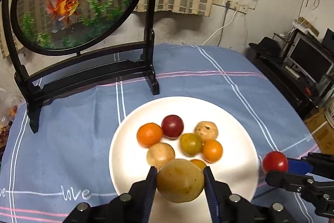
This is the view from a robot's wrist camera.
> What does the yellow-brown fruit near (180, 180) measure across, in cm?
Maybe 3.5 cm.
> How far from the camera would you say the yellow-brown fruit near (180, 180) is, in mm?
About 97 mm.
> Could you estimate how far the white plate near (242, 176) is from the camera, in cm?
It's roughly 23.8 cm from the lens.
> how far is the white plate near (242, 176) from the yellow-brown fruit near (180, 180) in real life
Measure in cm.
Around 18.6 cm, point to point.
